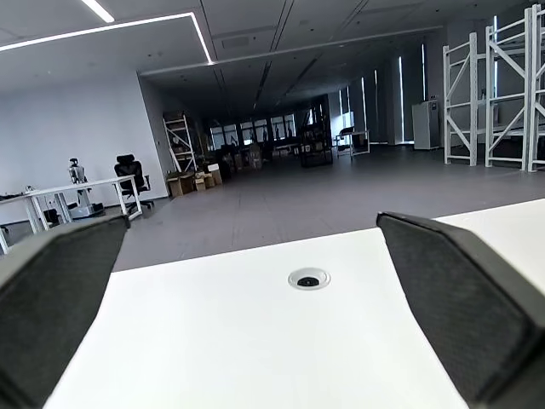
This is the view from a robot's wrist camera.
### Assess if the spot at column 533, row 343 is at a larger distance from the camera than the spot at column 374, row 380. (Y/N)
N

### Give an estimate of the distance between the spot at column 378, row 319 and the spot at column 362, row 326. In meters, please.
Somewhere around 0.023 meters.

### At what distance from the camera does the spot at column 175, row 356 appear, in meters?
I'd say 0.290 meters.

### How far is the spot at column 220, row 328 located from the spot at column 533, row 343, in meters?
Somewhere around 0.324 meters.

